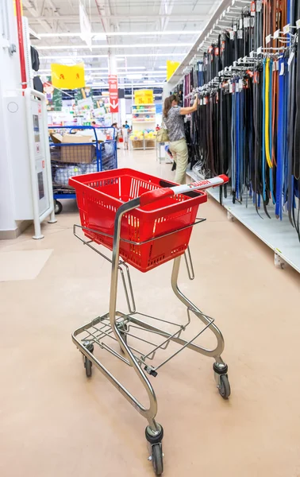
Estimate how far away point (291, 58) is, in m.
2.982
